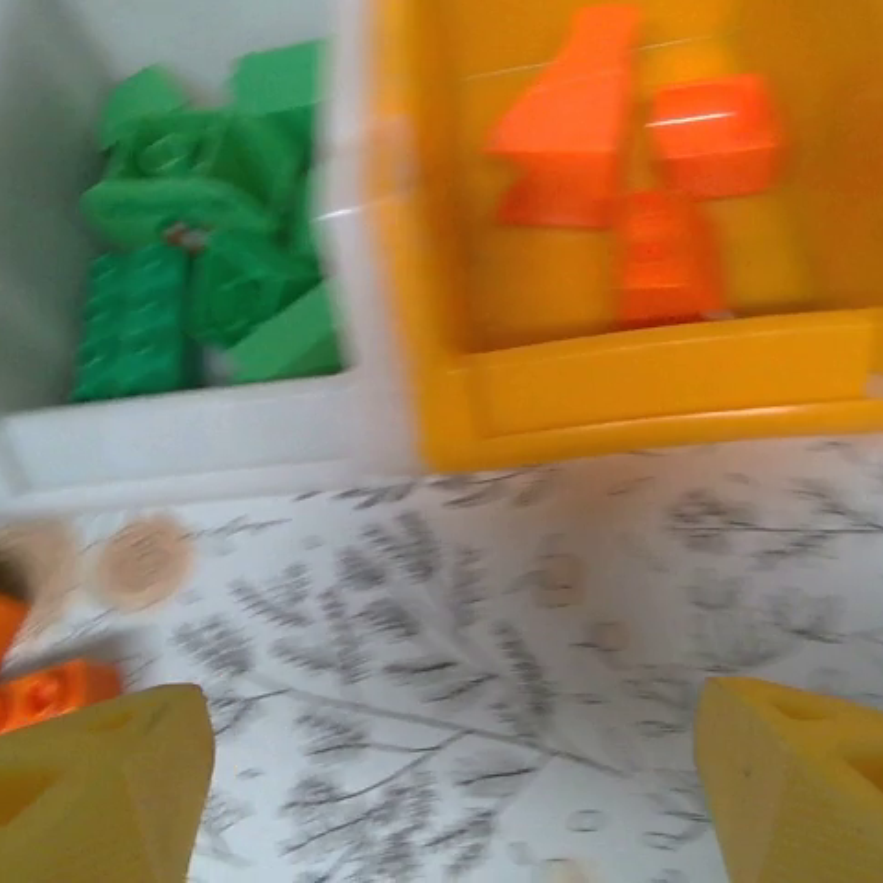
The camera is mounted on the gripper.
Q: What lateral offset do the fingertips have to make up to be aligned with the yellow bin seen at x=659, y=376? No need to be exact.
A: Just about 5 centimeters to the right.
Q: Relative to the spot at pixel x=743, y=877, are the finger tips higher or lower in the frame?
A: The finger tips are higher in the frame.
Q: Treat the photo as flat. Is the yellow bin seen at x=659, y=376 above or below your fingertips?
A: In the photo, the yellow bin seen at x=659, y=376 is above the fingertips.
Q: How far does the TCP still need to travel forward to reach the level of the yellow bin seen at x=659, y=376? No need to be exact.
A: That'd be 8 centimeters.
